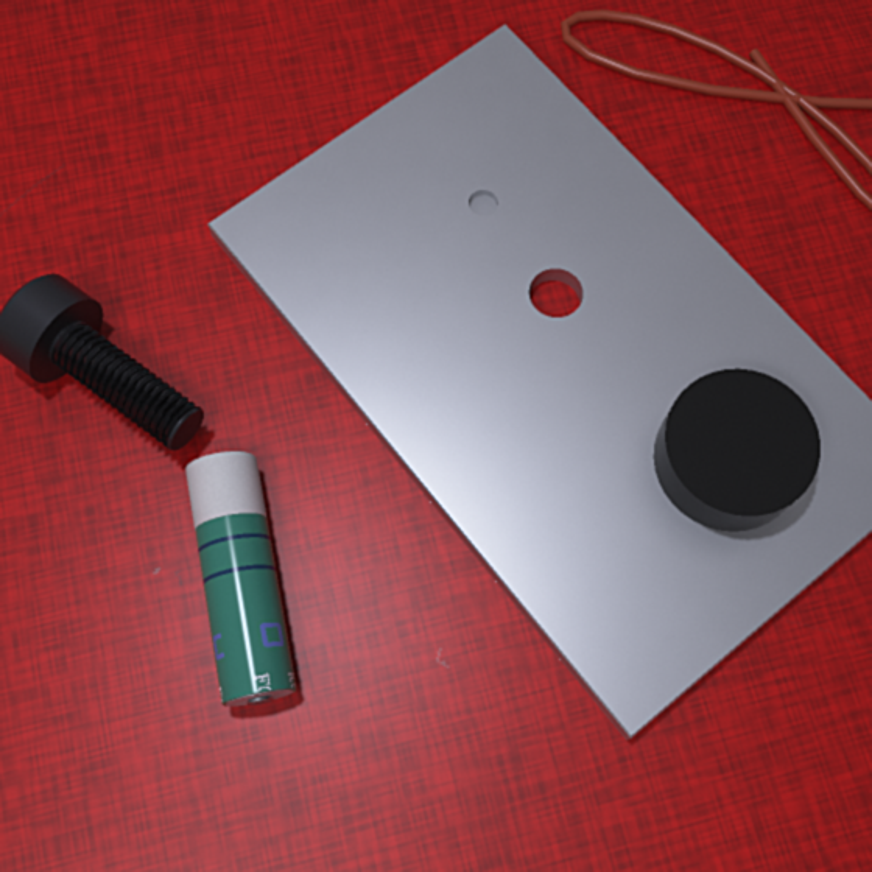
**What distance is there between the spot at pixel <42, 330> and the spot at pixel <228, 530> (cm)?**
8.0

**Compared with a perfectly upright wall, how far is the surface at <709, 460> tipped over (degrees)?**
90

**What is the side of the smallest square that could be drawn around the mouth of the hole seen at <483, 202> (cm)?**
1.0

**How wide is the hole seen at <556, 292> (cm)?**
1.7

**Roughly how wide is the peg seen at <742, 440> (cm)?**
4.5

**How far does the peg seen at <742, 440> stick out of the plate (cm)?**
1.8

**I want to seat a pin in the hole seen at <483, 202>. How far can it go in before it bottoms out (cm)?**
0.3

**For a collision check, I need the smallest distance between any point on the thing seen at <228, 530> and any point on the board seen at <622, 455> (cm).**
3.4

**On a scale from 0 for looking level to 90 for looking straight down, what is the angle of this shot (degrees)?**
71

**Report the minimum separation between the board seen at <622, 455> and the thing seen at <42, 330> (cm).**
3.9

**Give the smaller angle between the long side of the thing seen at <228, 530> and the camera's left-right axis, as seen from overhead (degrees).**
78

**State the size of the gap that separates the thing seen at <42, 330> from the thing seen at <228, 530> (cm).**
0.7

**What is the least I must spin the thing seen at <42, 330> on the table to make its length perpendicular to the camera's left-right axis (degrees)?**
55

